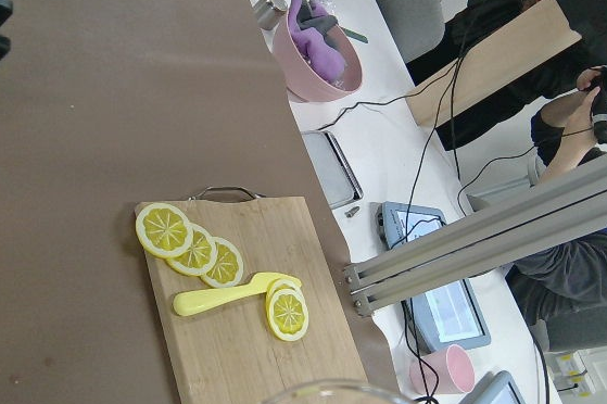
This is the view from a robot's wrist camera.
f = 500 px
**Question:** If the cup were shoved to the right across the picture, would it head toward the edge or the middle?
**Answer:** the edge

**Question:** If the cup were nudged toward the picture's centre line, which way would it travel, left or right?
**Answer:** left

